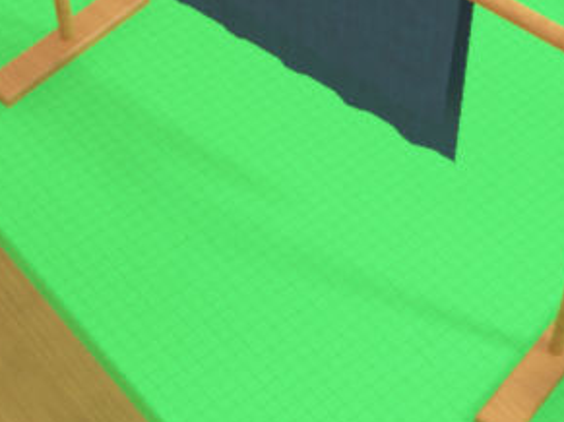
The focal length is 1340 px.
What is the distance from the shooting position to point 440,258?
996 mm

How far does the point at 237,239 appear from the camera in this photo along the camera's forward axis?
100.8 cm

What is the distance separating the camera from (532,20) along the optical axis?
73.4 cm

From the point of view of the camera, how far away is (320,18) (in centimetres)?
85.3

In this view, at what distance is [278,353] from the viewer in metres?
0.95
